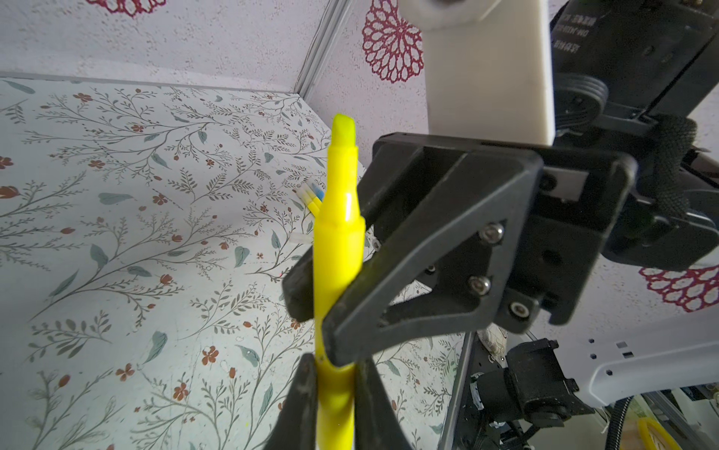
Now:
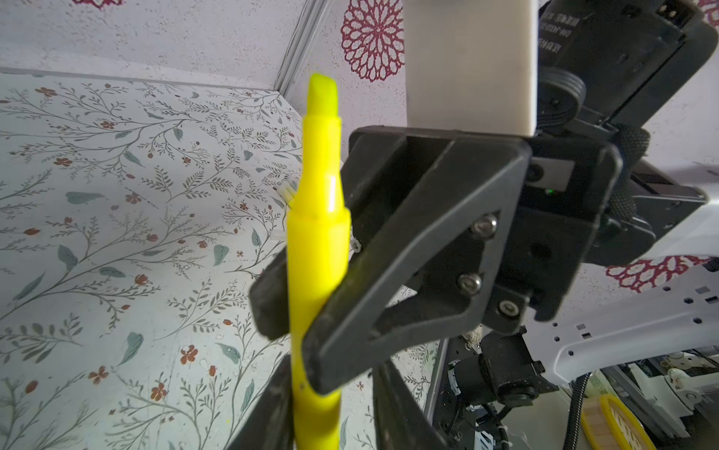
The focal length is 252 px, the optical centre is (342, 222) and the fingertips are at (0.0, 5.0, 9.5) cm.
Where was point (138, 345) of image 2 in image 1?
[162, 344]
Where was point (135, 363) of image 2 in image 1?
[159, 362]
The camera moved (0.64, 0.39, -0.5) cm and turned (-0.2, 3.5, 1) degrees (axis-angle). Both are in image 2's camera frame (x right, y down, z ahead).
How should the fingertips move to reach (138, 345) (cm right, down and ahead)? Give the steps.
Same point in image 1: (162, 344)
Lens distortion: small
Without the rotation = (162, 344) rotated by (0.2, -3.5, -1) degrees = (140, 352)
Disparity in y = 352 − 345 = 7 px, too small to triangulate
Estimated depth ≈ 23.9 cm
Right of the camera ≈ -19.3 cm
Down from the camera ≈ 11.0 cm
From the fingertips = (right, down, depth) − fingertips = (-19.3, 11.0, 23.9) − (0.0, 5.0, 9.5) = (-19.3, 6.0, 14.4) cm
Would closing now pinch that exact spot? no
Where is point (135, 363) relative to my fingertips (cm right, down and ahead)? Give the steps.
Same point in image 1: (159, 362)
Lens distortion: small
Without the rotation = (159, 362) rotated by (0.2, -3.5, -1) degrees = (137, 371)
Disparity in y = 371 − 363 = 8 px, too small to triangulate
Estimated depth ≈ 23.1 cm
Right of the camera ≈ -18.9 cm
Down from the camera ≈ 12.1 cm
From the fingertips = (right, down, depth) − fingertips = (-18.9, 12.1, 23.1) − (0.0, 5.0, 9.5) = (-18.9, 7.1, 13.6) cm
Would closing now pinch that exact spot? no
